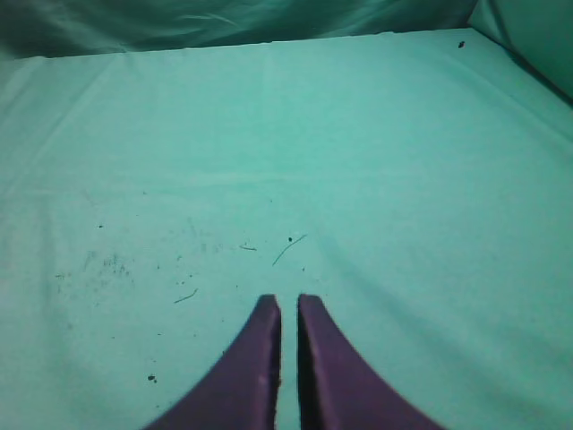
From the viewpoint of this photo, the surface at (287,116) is 49.2 cm away.
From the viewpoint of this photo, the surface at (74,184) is 41.2 cm away.
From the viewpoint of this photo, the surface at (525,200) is 35.7 cm away.
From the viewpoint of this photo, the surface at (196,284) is 30.5 cm away.
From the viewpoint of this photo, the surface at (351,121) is 47.3 cm away.
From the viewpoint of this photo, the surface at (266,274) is 30.8 cm away.
